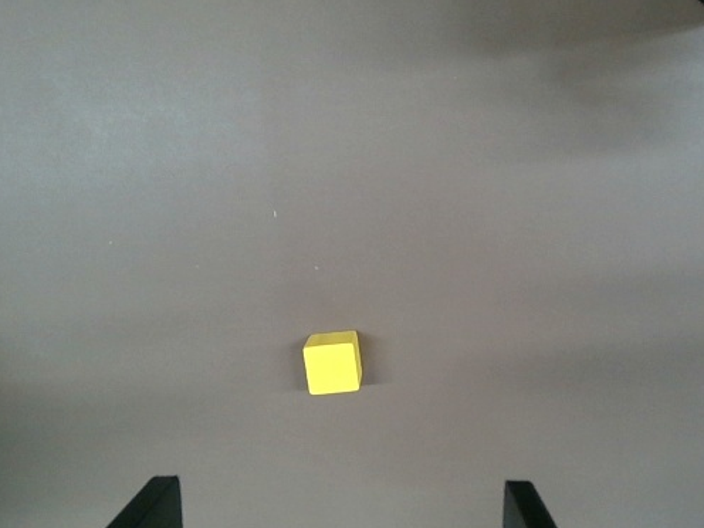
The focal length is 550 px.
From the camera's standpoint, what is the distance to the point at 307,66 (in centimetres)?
53.8

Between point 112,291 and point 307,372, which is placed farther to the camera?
point 112,291

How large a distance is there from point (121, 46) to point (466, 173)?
355 millimetres

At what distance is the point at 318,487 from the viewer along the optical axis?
605 millimetres

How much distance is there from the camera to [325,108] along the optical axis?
1.781ft

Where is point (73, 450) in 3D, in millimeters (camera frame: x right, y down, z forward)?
(-314, 211, 622)

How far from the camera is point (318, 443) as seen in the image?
23.50 inches

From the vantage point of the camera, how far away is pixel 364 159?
54.7cm

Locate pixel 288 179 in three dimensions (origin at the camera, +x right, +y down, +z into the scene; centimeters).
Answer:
(-6.2, -8.3, 55.6)

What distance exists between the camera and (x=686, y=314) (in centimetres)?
54.3

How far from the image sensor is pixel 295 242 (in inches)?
22.25

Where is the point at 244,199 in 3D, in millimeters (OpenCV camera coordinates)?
(-107, -64, 563)

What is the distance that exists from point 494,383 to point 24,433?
52.5 centimetres

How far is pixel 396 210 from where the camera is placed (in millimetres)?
552

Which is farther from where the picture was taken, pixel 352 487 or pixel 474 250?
pixel 352 487

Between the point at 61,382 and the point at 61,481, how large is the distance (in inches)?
4.78

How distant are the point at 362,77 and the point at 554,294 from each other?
0.288 meters

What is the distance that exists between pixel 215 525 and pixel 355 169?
433mm

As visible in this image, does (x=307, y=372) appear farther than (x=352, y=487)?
No

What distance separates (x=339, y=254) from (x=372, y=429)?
194 millimetres

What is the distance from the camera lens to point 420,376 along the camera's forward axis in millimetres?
576
